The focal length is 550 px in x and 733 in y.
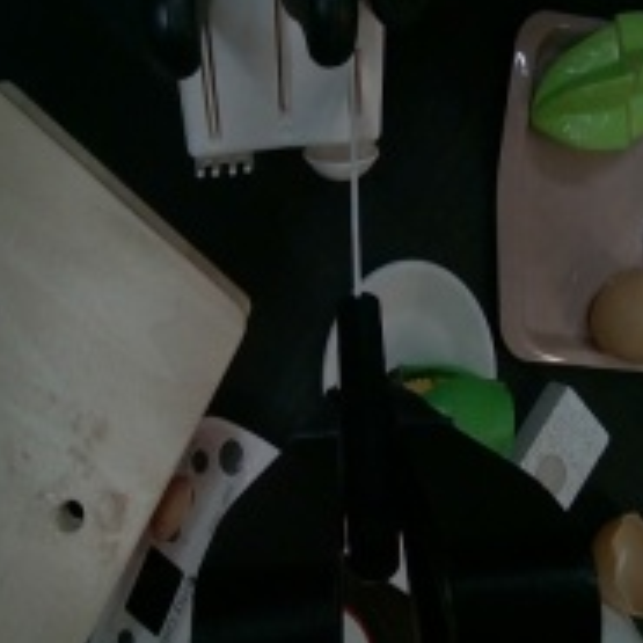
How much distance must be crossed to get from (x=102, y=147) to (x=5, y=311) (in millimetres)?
132

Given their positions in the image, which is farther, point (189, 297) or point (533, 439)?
point (533, 439)

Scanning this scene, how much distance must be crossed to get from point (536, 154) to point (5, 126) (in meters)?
0.270

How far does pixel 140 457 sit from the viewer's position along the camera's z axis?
7.54 inches

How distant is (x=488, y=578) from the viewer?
7.0 cm

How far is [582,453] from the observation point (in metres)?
0.308

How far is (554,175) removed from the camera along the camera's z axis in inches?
12.61

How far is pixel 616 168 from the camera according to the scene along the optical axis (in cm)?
32.4

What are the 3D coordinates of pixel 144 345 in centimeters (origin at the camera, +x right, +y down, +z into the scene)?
(-6.0, 0.6, 18.9)

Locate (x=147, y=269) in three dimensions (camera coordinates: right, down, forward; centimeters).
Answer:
(-5.9, -1.3, 18.8)

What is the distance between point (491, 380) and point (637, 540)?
123 mm

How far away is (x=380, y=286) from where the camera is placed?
30.8cm

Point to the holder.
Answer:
(269, 39)

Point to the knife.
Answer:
(356, 234)

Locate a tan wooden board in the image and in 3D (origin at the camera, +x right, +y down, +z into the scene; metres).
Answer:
[46,338], at (-0.091, 0.004, 0.186)

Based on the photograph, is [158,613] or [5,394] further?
[158,613]

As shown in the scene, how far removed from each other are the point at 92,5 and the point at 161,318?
17.3cm

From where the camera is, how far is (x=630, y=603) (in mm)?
306

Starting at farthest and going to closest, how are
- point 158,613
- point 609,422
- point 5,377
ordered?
point 609,422 > point 158,613 > point 5,377

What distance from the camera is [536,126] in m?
0.305
